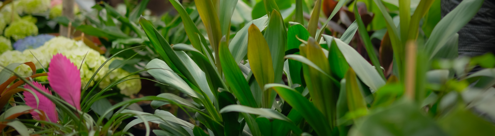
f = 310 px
Seen from the camera, the green hydrangea bloom seen at (21, 29) lies at a depth of 1020 millimetres.
Seen from the camera, the blue hydrangea flower seen at (31, 42) lies at a depth of 987 millimetres.
Seen from the camera, the point at (257, 56) lies at a depth of 406 millimetres.
Seen from the camera, the point at (31, 9) lies at a depth of 1206 millimetres.
Seen from the camera, the point at (403, 108) lies at a depth of 229 millimetres.
Seen from the camera, the point at (323, 89) lies at a depth of 390 millimetres.
The distance from the blue hydrangea flower seen at (31, 42) to the green hydrangea bloom seen at (21, 29) is 80 millimetres.
